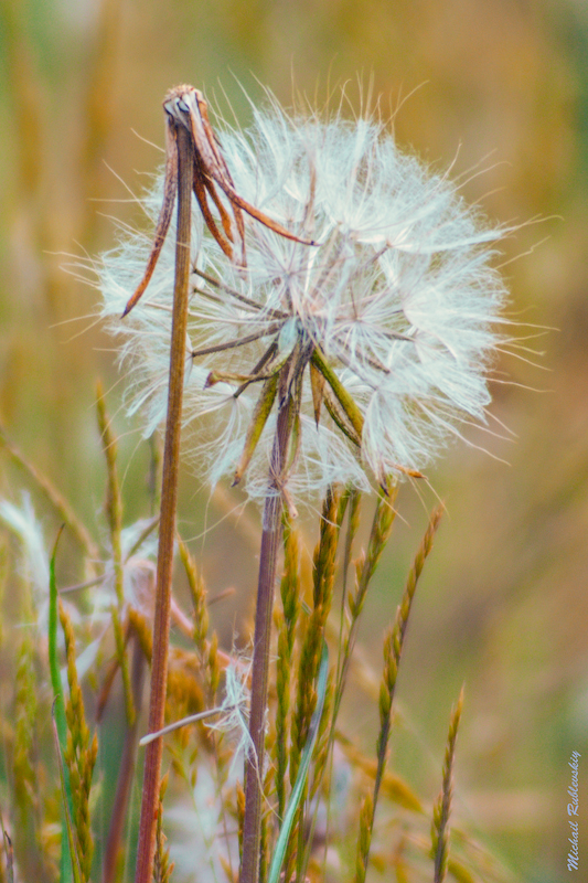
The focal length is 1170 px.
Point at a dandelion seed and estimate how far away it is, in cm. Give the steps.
Position in the image: (319, 311)
Endpoints: (147, 431), (461, 199)
Size in the image = sqrt((461 - 147)**2 + (431 - 199)**2) = 390 px
Actual size ~ 6.5 cm
Depth = focal length * actual size / size in the image = 1170 * 6.5 / 390 = 19.5 cm
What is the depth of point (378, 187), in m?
0.198
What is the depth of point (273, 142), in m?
0.197
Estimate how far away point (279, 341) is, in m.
0.175
